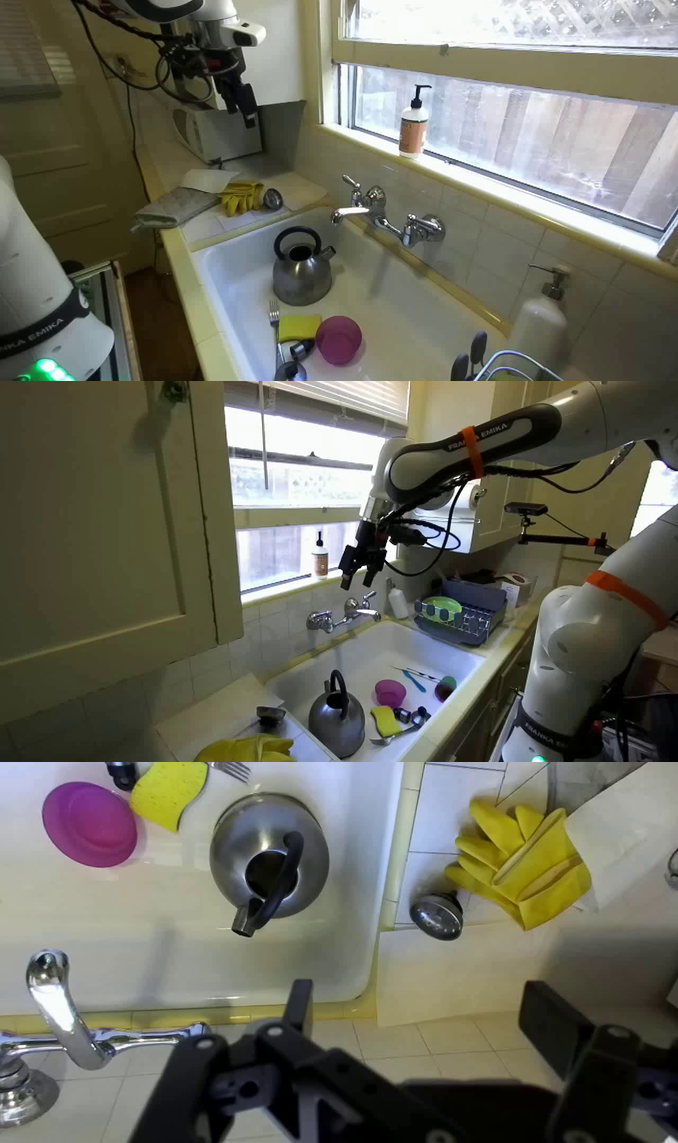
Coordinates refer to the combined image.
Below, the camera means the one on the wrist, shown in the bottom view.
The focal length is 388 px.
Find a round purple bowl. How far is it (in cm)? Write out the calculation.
Location: (89, 826)
Endpoints: (73, 859), (107, 789)
Size in pixels = sqrt((107 - 73)^2 + (859 - 789)^2) = 78 px
True size: about 12.1 cm
Distance = focal length * true size / size in pixels = 388 * 12.1 / 78 = 60.2 cm
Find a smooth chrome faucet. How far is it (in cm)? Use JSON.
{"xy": [58, 1015], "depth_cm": 34.7}
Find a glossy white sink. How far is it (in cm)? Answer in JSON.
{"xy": [339, 947], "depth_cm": 70.6}
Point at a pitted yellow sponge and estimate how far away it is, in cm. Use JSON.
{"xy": [166, 794], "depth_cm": 57.7}
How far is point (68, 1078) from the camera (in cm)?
52.5
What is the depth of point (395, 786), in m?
0.50
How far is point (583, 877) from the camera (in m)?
0.56
